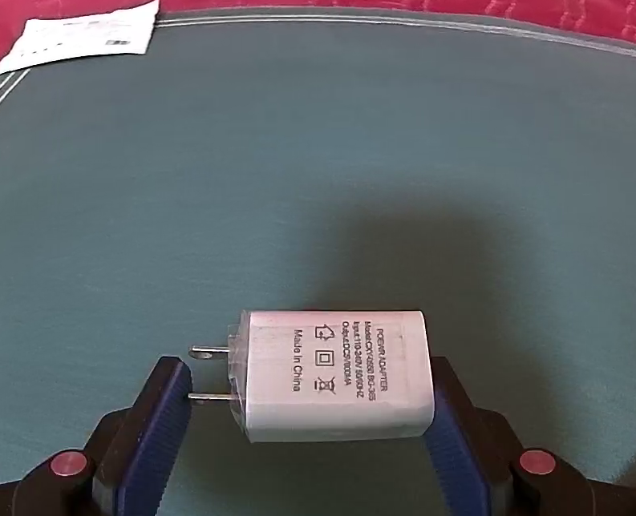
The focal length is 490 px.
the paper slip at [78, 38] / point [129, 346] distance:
13.4 inches
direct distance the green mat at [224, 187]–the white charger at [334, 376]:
6.3 inches
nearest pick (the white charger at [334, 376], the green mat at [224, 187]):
the white charger
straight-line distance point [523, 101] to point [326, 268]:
8.8 inches
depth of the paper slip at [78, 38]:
15.0 inches
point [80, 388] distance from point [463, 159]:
9.0 inches
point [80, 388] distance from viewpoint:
6.5 inches
